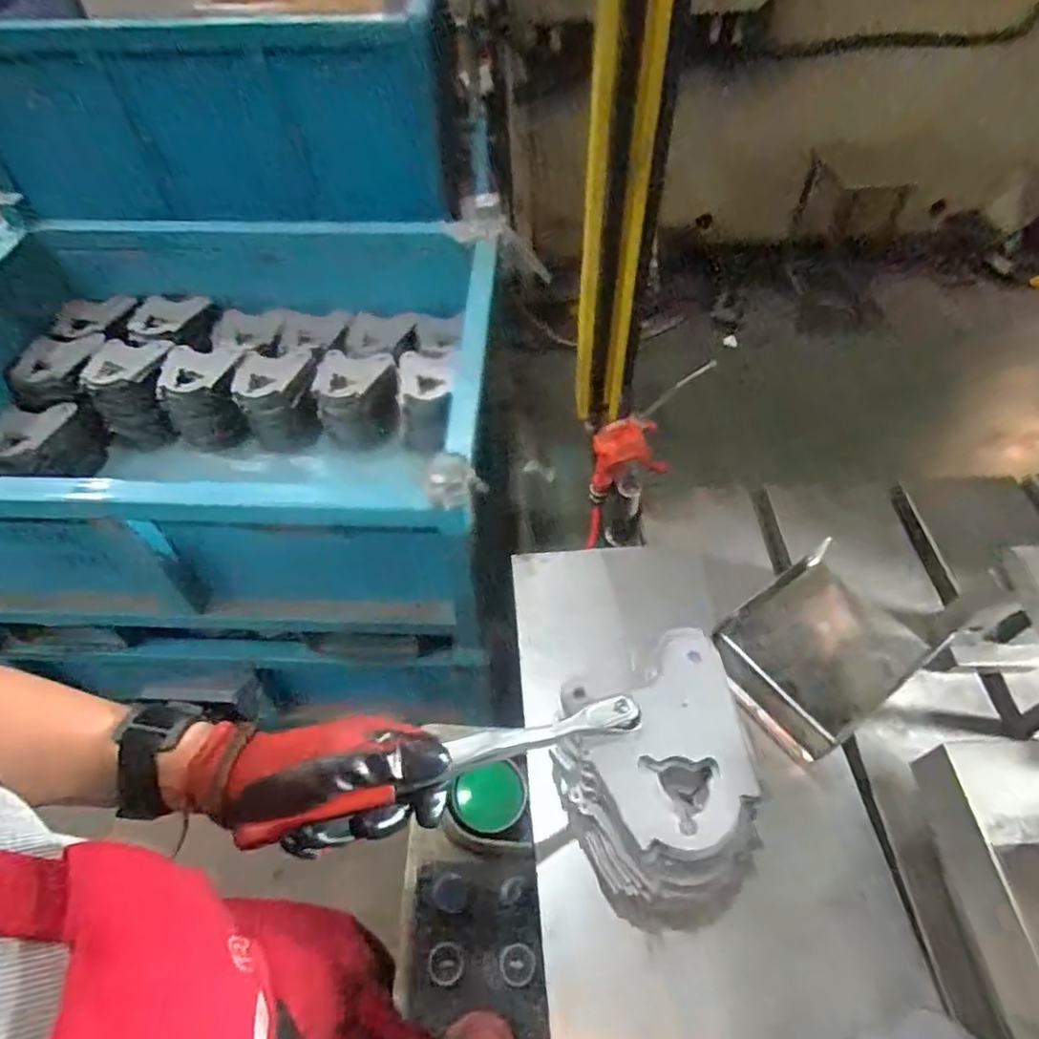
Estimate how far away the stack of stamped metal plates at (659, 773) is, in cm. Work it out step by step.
Endpoints: (695, 629), (647, 927)
Actual size ≈ 23.2 cm
Size in pixels = √((695 - 647)² + (927 - 629)²) = 302 px
Focal length ≈ 620 px
Distance from the camera = focal length · actual size / size in pixels = 620 · 23.2 / 302 = 47.6 cm
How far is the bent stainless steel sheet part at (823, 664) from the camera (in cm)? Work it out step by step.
Endpoints: (789, 756), (948, 609)
Actual size ≈ 19.7 cm
Size in pixels = √((948 - 789)² + (756 - 609)²) = 217 px
Distance from the camera = focal length · actual size / size in pixels = 620 · 19.7 / 217 = 56.3 cm
